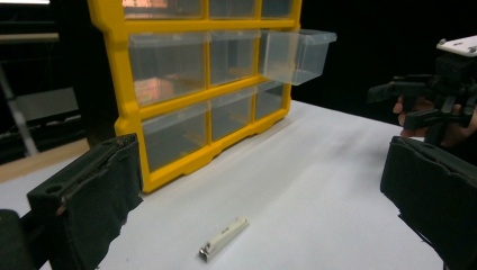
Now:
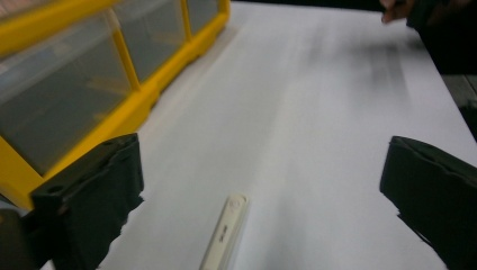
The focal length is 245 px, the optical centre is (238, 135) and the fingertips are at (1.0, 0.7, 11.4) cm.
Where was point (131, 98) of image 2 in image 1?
[203, 148]
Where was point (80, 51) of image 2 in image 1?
[188, 117]
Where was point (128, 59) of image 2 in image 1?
[210, 126]
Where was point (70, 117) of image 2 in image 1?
[169, 149]
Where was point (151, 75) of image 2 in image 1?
[220, 138]
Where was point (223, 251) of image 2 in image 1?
[221, 238]
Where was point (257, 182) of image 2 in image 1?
[258, 216]
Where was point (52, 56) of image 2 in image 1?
[175, 118]
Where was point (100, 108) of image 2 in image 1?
[185, 149]
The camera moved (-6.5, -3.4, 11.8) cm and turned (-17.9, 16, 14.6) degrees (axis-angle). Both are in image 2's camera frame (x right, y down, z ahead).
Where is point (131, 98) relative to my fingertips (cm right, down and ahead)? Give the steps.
In image 1: (203, 148)
Lens distortion: small
With the camera's turn undone = (203, 148) rotated by (17.9, -16, -14.6) degrees = (121, 87)
Parallax in y = 87 − 98 = -11 px
Pixels from centre = 87 − 135 = -48 px
Depth = (focal length × move down − pixels from centre × move ahead) / parallax = (245 × (-3.4) − (-48) × 11.8) / (-11) = (-833 − (-566.4)) / (-11) = -266.6 / (-11) = 24.2 cm
Right of the camera = (x − centre x) × depth / focal length = (131 − 238) × 24.2 / 245 = -10.6 cm
Down from the camera = (y − centre y) × depth / focal length = (98 − 135) × 24.2 / 245 = -3.7 cm
From the fingertips = (right, down, depth) − fingertips = (-10.6, -3.7, 24.2) − (1.0, 0.7, 11.4) = (-11.6, -4.4, 12.8) cm
Between the fingers? no
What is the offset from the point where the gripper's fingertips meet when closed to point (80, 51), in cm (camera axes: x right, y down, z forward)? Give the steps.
In image 1: (188, 117)
Lens distortion: small
With the camera's turn undone = (188, 117) rotated by (17.9, -16, -14.6) degrees = (89, 55)
Parallax in x = 89 − 80 = 9 px, too small to triangulate
Depth ≈ 17.0 cm
Right of the camera ≈ -11.1 cm
Down from the camera ≈ -5.9 cm
From the fingertips = (right, down, depth) − fingertips = (-11.1, -5.9, 17.0) − (1.0, 0.7, 11.4) = (-12.1, -6.6, 5.6) cm
Between the fingers? no
